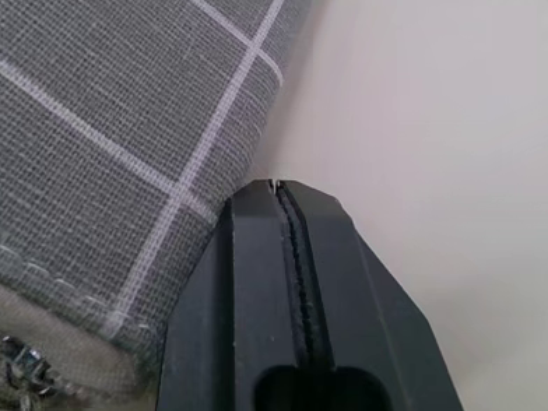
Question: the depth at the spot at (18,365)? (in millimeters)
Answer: The spot at (18,365) sits about 71 mm away.

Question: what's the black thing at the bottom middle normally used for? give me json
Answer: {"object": "gripper", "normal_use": "grasping and holding objects"}

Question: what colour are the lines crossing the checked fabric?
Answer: they're a pale whitish grey.

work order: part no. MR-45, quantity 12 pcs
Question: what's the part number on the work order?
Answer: MR-45

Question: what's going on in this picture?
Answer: a dark gripper is up against a piece of grey fabric with a pale grid pattern, with a plain off-white surface on the right and a bit of what looks like a zip at the bottom left.

